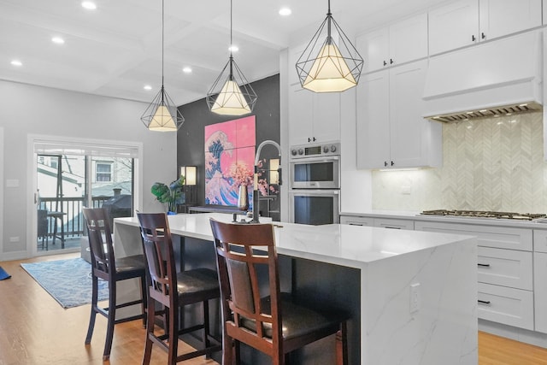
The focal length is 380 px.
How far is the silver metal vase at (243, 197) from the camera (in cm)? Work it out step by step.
Edges: (243, 183), (243, 210)
Physical size ~ 18.5 cm
Size in the image = 210 - 183 = 27 px
Distance = focal length * physical size / size in the image = 380 * 18.5 / 27 = 260.4 cm
